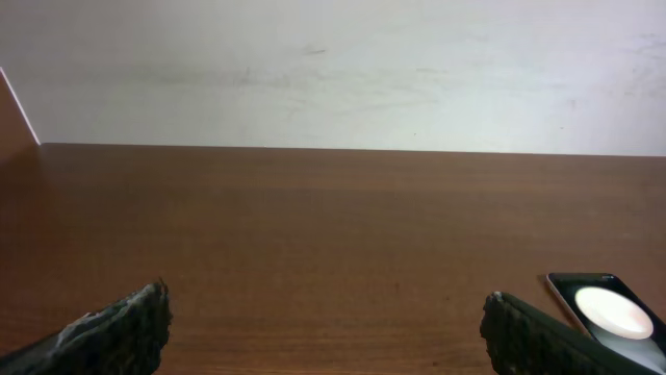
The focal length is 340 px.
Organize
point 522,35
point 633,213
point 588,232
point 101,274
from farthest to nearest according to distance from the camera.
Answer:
point 522,35, point 633,213, point 588,232, point 101,274

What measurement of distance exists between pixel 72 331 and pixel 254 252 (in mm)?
312

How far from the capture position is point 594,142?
0.617 m

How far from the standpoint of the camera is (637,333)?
0.944 feet

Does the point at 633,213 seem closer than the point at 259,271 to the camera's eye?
No

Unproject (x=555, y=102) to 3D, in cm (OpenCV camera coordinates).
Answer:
(38.4, -14.9, 58.1)

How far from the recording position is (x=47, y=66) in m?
0.549

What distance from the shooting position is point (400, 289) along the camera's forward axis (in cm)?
33.2

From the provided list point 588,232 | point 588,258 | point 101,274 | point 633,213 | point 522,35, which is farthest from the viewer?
point 522,35

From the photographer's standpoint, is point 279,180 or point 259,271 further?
point 279,180

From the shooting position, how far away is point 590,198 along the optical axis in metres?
0.493

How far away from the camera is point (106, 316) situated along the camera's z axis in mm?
74

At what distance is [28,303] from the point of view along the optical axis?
305mm

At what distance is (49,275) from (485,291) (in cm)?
43.5

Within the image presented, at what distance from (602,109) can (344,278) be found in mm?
569

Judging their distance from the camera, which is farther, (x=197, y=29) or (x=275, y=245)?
(x=197, y=29)

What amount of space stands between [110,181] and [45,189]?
0.278 ft

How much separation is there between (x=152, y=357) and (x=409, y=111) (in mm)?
562

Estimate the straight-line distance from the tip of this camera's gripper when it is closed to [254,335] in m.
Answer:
0.218

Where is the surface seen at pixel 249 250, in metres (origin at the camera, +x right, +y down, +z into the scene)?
(-0.095, 0.069, 0.377)

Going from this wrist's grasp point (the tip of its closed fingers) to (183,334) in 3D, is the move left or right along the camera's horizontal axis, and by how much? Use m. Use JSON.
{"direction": "left", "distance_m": 0.125}

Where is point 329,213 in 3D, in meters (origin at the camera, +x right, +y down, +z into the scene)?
(-0.006, 0.032, 0.446)

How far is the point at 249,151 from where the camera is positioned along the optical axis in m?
0.612

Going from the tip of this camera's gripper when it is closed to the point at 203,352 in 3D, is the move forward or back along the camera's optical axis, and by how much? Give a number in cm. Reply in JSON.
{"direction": "forward", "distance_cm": 17.2}

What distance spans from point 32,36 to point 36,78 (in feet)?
0.221

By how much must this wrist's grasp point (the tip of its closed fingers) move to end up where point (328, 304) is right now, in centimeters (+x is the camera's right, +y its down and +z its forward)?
(-0.4, 7.4, 21.8)

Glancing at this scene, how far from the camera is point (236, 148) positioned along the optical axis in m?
0.624
